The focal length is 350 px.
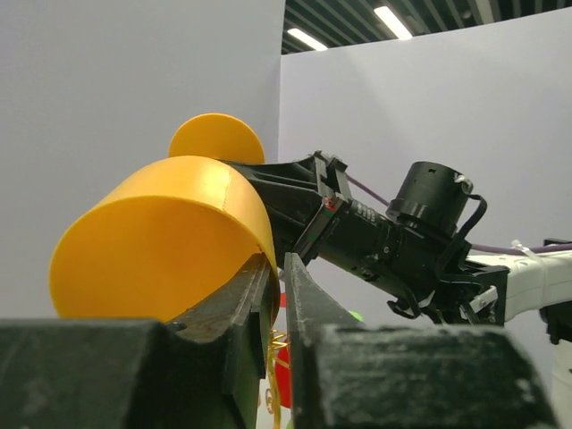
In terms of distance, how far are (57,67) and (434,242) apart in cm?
66.4

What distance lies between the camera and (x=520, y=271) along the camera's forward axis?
1.090 ft

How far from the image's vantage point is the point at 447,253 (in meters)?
0.291

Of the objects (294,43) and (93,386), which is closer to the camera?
(93,386)

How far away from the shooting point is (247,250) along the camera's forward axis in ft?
0.542

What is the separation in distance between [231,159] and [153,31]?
2.063 ft

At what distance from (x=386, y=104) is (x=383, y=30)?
3079mm

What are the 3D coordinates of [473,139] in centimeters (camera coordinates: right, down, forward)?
(44.7, -19.0, 84.7)

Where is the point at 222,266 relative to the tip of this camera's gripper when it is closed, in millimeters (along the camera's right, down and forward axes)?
(-27, 7, 15)

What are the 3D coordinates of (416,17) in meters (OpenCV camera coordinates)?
(1.147, -1.823, 3.148)

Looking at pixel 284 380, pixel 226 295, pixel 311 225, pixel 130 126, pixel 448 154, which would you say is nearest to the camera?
pixel 226 295

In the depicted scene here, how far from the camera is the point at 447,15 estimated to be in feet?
10.218

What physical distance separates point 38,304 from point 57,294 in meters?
0.633

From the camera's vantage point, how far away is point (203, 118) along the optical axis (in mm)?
252

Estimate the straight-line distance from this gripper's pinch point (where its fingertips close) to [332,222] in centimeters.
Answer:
9.7

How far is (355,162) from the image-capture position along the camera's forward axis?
0.995m

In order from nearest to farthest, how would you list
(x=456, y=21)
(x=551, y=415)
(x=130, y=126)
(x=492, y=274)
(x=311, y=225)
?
(x=551, y=415) < (x=311, y=225) < (x=492, y=274) < (x=130, y=126) < (x=456, y=21)

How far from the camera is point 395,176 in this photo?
0.942 m

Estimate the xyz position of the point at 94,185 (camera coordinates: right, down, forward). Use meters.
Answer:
(-0.378, -0.063, 0.671)

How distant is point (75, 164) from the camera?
25.17 inches

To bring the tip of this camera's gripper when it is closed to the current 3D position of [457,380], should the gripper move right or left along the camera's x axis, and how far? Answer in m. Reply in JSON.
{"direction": "right", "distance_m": 0.019}

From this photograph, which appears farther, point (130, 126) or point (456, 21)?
point (456, 21)

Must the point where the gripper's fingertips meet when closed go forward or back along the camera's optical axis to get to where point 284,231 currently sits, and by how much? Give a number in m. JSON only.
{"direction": "forward", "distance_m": 0.093}

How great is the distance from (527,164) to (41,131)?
3.243 feet

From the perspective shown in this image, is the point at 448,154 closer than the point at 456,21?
Yes

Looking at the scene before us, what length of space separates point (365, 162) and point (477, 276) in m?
0.717

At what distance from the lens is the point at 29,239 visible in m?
0.596
